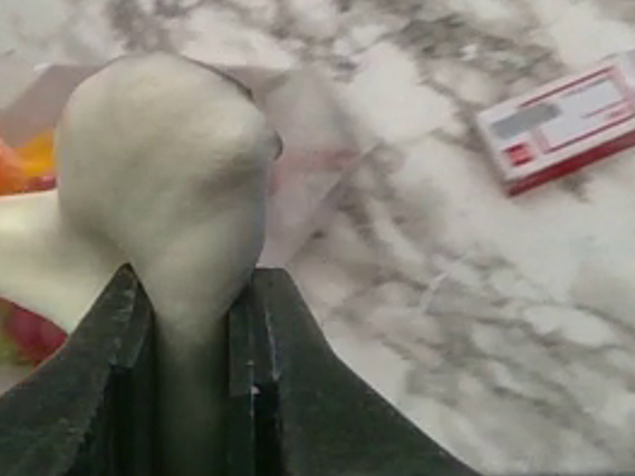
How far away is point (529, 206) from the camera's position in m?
0.44

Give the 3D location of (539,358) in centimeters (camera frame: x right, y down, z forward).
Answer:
(8.5, 4.6, 41.6)

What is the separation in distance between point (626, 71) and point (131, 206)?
0.35m

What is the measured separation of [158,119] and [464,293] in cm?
31.4

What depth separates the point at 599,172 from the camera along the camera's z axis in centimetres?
44.3

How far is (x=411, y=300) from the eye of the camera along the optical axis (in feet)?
1.43

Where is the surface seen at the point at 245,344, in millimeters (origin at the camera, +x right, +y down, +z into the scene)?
(-8, 11, 111)

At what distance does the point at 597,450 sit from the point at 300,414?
0.33 meters

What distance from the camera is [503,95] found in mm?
468

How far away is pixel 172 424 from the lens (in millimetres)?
132

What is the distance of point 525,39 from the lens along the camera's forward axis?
478 mm

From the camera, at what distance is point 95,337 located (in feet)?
0.36

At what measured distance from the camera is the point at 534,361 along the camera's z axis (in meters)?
0.41

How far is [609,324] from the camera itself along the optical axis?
41.6cm

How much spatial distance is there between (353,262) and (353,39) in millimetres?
116

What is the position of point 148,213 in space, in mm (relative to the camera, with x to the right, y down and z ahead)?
(-22, -3, 133)

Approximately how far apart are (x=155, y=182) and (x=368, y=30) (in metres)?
0.38
